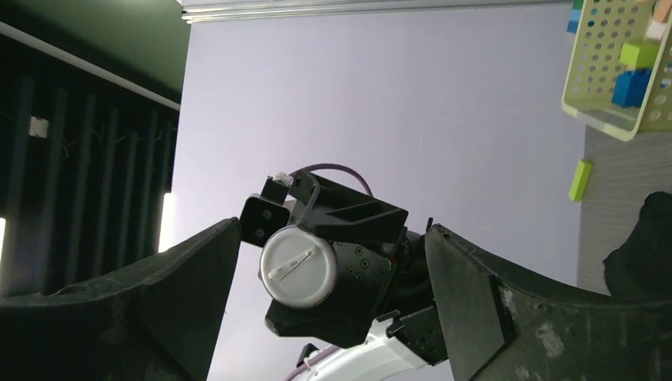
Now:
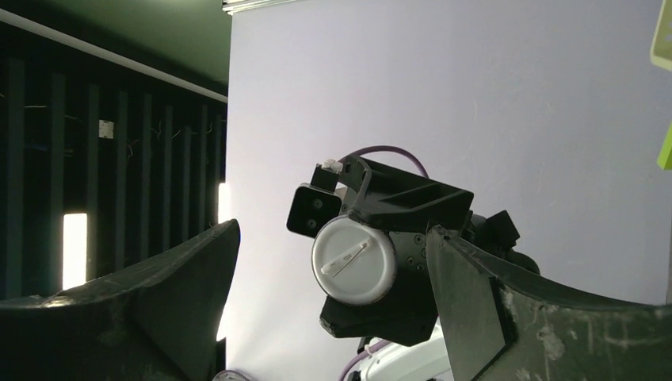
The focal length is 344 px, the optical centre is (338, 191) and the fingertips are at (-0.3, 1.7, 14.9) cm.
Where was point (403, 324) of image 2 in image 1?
[341, 327]
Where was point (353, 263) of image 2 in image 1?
[298, 269]
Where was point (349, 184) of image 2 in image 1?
[298, 197]
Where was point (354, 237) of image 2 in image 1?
[301, 245]
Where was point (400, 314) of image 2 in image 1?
[339, 318]
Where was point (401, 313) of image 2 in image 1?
[339, 317]
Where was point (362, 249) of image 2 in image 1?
[307, 257]
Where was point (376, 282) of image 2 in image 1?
[318, 287]
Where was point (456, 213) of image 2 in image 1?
[393, 228]
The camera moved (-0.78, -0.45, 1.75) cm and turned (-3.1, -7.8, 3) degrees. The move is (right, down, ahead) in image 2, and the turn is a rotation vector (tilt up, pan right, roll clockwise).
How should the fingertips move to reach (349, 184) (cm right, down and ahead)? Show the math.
Match in image 1: (298, 197)
Lens distortion: small
Corrected for the turn = (298, 197) rotated by (3.1, 7.8, -3) degrees = (345, 179)
Shift in y = 179 - 184 = -5 px, too small to triangulate
Depth: about 24.4 cm
Right of the camera = (x - centre x) * depth / focal length = (349 - 338) * 24.4 / 344 = 0.8 cm
Down from the camera = (y - centre y) * depth / focal length = (184 - 191) * 24.4 / 344 = -0.5 cm
Offset = (right, down, depth) - fingertips = (0.8, -0.5, 24.4) - (-0.3, 1.7, 14.9) = (1.1, -2.2, 9.5) cm
Would the fingertips close on that exact spot? no
